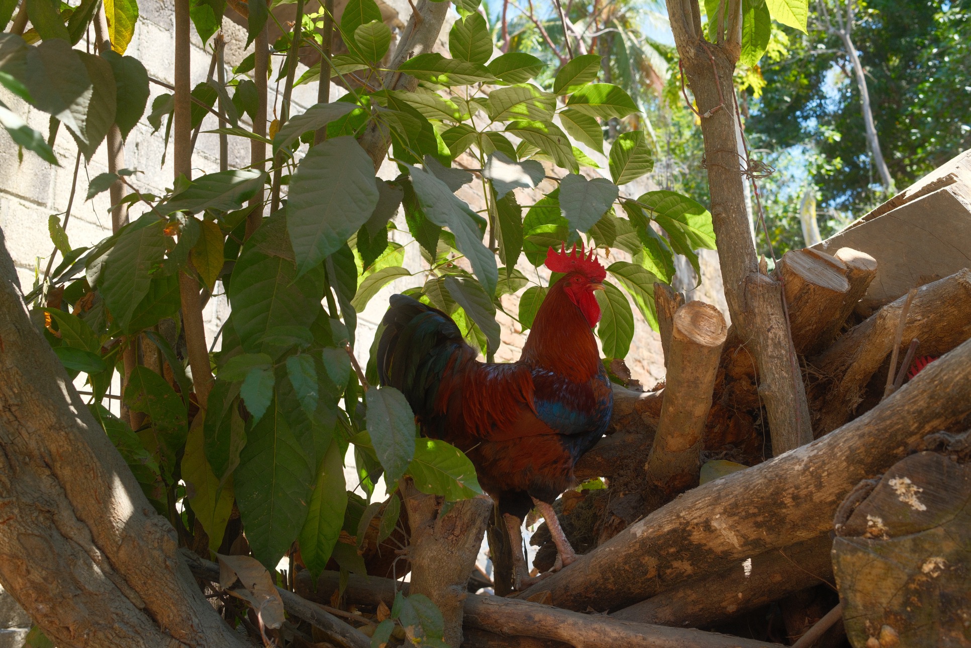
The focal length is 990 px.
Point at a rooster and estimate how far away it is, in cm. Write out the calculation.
Pixel: (511, 397)
Edges: (444, 313), (560, 566)
Size in pixels = √((560 - 444)² + (566 - 313)²) = 278 px
Actual size ≈ 38.8 cm
Distance from the camera = focal length · actual size / size in pixels = 990 · 38.8 / 278 = 138.2 cm
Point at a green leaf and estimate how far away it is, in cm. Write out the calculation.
Pixel: (272, 488)
Edges: (270, 569), (274, 400)
Size in pixels = √((274 - 270)² + (569 - 400)²) = 169 px
Actual size ≈ 16.3 cm
Distance from the camera = focal length · actual size / size in pixels = 990 · 16.3 / 169 = 95.5 cm
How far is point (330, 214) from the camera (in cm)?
81.5
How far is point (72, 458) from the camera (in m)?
0.86
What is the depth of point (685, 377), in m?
1.11
